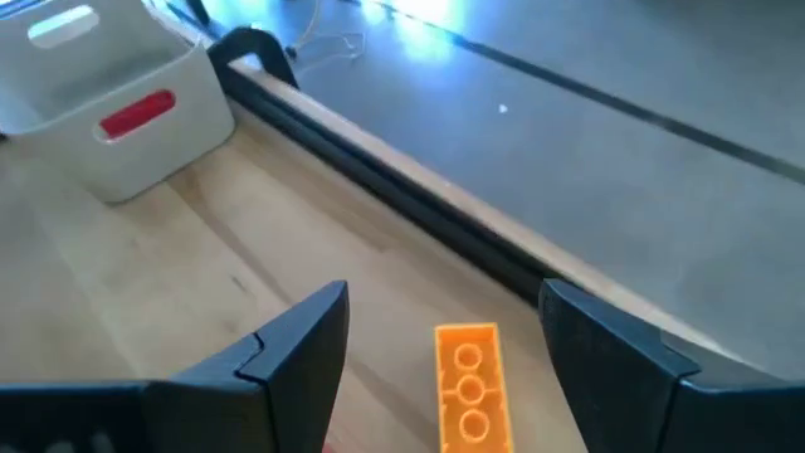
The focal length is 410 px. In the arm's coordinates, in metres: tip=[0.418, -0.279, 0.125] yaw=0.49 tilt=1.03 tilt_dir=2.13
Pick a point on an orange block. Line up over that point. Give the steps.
Orange block: pixel (468, 385)
Spot straight below the gripper: (457, 407)
Offset right in the picture ≈ 0.005 m
Offset up in the picture ≈ 0.010 m
Picture right, in the arm's axes = (cos(yaw), sin(yaw)) = (cos(0.49), sin(0.49)) = (0.882, 0.471)
Picture up, in the arm's axes = (-sin(yaw), cos(yaw)) = (-0.471, 0.882)
Move = offset right * picture right + offset up * picture up = 0.005 * (0.882, 0.471) + 0.010 * (-0.471, 0.882) = (0.000, 0.011) m
Target = tip + move = (0.418, -0.279) + (0.000, 0.011) = (0.418, -0.268) m
Distance to move = sqrt(0.000^2 + 0.011^2) = 0.011 m
Lined up to begin with (within 0.02 m)? 0.011 < 0.02, so yes
